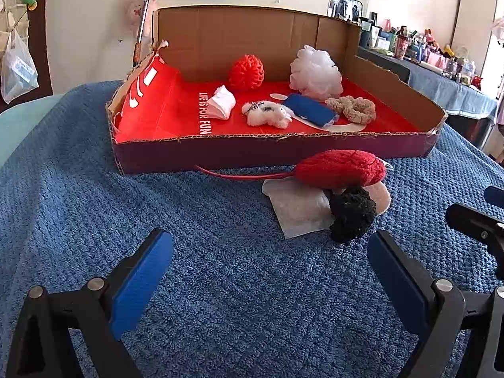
In a copy of this image mirrored top-to-bottom, is the beige scrunchie to the right or left of the red ball?
Right.
If the red ball is to end up where the beige scrunchie is now, must it go right or left in the camera view?
Right.
